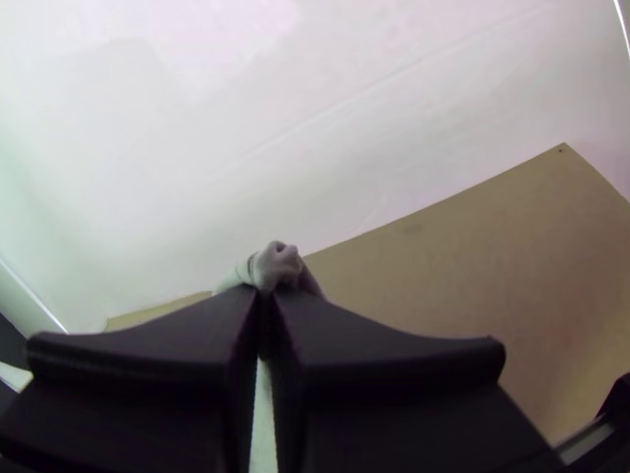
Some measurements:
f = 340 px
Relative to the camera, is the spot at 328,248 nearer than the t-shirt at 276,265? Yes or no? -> no
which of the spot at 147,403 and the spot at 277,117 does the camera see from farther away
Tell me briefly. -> The spot at 277,117, I'd say.
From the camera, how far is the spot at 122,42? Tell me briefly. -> I'd estimate 43.6 centimeters.
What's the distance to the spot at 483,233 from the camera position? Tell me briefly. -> About 43.3 centimeters.
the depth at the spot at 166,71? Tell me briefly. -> The camera is 46.9 centimeters from the spot at 166,71.
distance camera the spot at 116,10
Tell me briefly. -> 40.0 centimeters, roughly.
